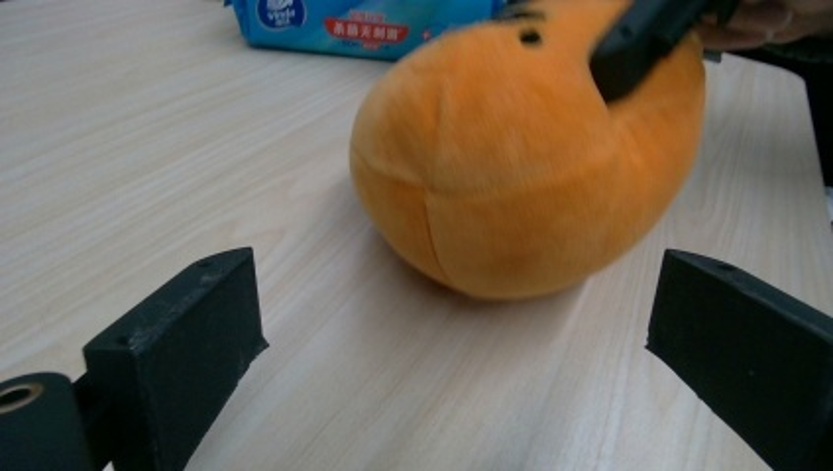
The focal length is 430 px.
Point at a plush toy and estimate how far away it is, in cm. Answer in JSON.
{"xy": [519, 175], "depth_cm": 12.4}
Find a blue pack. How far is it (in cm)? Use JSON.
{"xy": [360, 28], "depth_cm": 31.1}
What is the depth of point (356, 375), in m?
0.15
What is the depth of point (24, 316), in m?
0.15
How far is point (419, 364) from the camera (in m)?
0.15
